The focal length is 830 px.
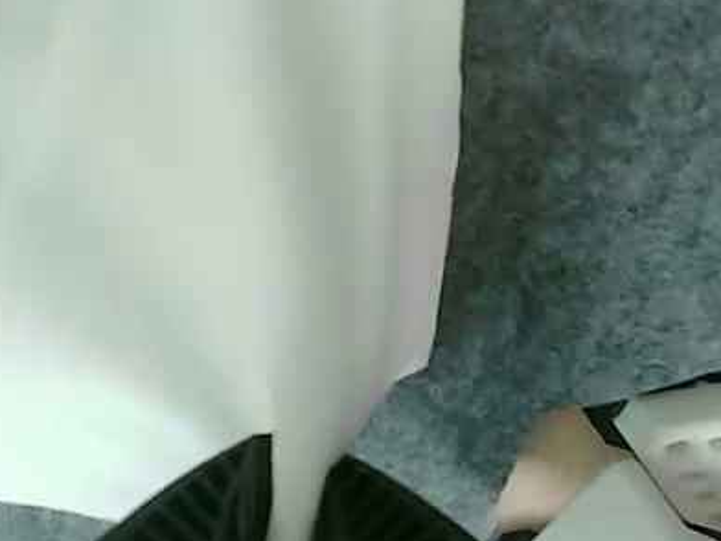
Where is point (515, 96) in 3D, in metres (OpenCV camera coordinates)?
(0.031, -0.034, 0.167)

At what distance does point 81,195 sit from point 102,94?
0.063 ft

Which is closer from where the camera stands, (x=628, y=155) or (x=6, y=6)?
(x=6, y=6)

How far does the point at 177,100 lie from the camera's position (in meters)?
0.150

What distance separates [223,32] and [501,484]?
0.414ft

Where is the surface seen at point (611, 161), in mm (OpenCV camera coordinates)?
(52, -23, 175)

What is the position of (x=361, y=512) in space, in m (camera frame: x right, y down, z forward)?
(0.000, 0.033, 0.111)

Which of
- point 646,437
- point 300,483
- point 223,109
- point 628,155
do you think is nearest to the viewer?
point 300,483

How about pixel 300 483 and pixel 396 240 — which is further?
pixel 396 240

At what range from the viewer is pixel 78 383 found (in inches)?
6.57

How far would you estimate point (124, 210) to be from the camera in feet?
0.516

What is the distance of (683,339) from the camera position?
0.195 metres

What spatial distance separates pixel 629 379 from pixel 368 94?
0.097 meters

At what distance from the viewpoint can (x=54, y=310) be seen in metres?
0.161

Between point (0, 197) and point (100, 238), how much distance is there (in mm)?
19

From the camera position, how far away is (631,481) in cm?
17.7

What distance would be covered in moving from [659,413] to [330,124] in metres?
0.108

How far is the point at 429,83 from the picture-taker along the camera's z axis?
0.158 metres

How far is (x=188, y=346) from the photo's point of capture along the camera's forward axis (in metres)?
0.167

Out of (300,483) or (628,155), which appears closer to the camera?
(300,483)

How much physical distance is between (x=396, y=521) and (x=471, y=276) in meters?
0.083

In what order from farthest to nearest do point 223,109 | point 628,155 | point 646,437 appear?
point 646,437
point 628,155
point 223,109

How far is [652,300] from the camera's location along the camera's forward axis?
19.1cm
